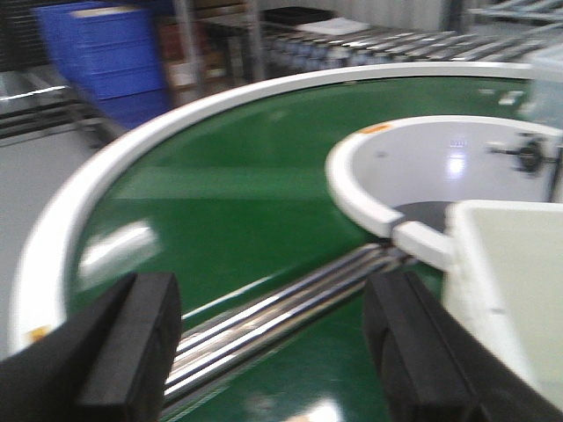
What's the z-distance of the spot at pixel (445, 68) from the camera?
It's roughly 1564mm from the lens.
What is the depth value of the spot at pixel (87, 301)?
The depth is 653mm.
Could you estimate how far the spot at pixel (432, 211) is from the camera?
I'd say 1155mm.
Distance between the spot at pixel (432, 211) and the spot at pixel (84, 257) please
Just about 849mm.
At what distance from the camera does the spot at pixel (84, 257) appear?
I'd say 762mm.
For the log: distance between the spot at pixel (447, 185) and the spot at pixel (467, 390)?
Close to 1164mm.
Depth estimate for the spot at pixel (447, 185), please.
It's 1156mm away.
